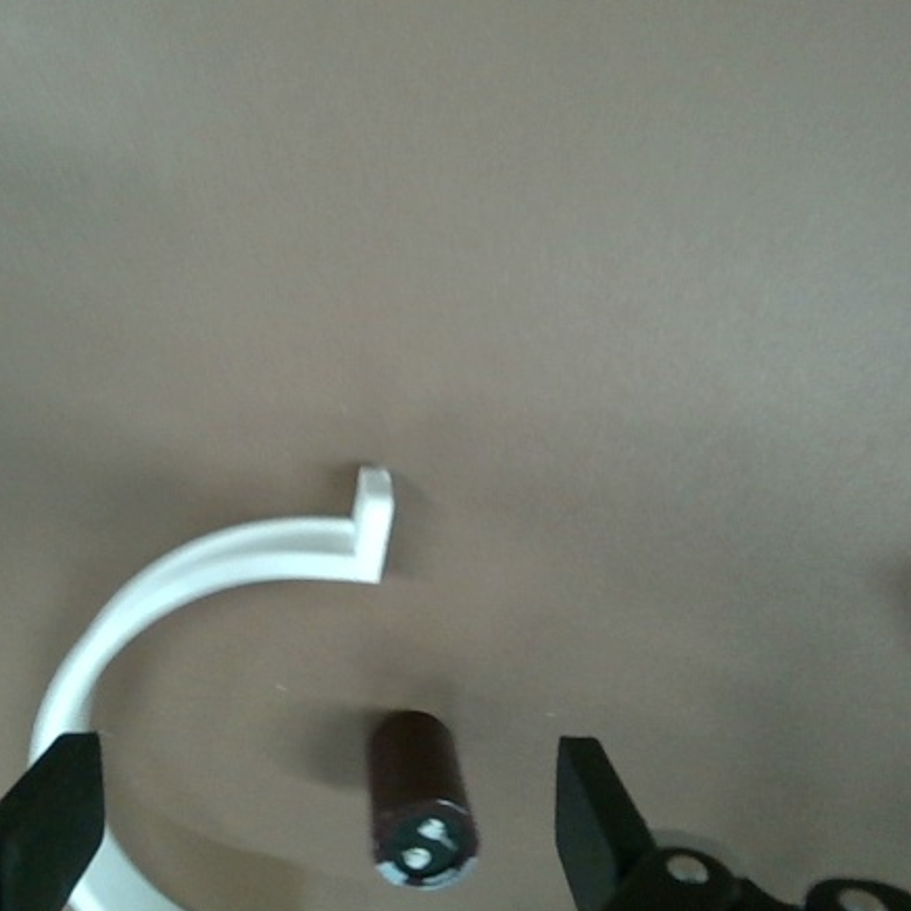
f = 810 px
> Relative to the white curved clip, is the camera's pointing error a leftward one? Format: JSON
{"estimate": "no"}
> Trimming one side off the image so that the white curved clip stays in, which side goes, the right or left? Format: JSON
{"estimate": "right"}
